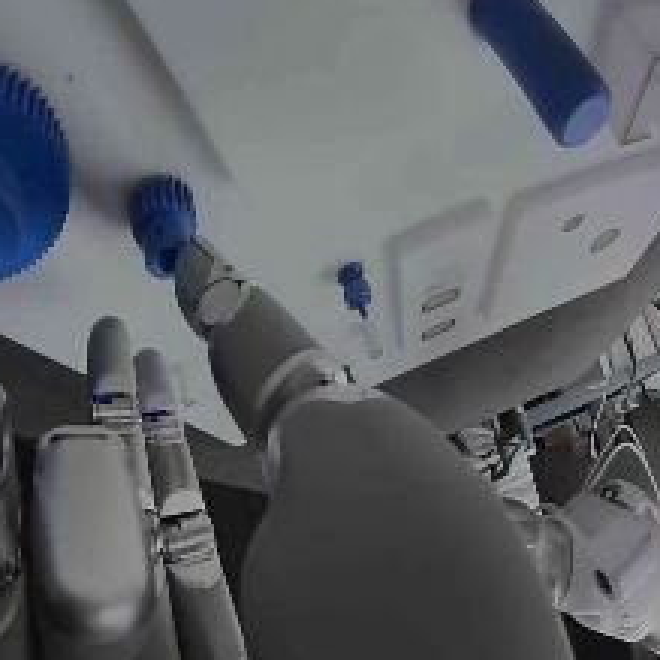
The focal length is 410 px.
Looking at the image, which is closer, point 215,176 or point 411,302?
point 215,176

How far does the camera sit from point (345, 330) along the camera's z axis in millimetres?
250

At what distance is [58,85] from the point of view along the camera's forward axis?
84 millimetres

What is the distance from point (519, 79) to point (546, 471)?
151.5 cm

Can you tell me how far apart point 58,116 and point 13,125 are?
1.9 cm

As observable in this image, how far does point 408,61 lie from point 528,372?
0.466 meters

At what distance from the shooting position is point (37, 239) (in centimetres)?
9.6

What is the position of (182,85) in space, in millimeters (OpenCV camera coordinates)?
(-34, -51, 94)

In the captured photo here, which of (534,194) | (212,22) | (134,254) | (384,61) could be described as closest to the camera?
(212,22)

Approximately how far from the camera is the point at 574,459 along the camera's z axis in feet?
4.280

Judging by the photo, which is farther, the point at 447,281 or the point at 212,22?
the point at 447,281

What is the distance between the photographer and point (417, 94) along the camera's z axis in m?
0.124

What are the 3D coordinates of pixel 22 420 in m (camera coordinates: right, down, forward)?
(-0.184, 0.036, 0.196)

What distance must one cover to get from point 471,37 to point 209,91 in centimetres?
7.4

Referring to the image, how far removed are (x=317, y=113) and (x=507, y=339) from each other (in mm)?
313

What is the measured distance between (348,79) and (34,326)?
14.1 centimetres

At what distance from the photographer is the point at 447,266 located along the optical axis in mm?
212

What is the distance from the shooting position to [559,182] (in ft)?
0.630

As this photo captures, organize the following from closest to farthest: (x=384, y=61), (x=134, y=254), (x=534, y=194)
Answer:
(x=384, y=61)
(x=134, y=254)
(x=534, y=194)

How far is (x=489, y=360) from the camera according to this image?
40.8cm

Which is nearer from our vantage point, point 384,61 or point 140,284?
point 384,61

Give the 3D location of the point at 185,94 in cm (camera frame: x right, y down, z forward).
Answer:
(-3.4, -5.0, 9.6)

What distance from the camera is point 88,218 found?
4.67 inches
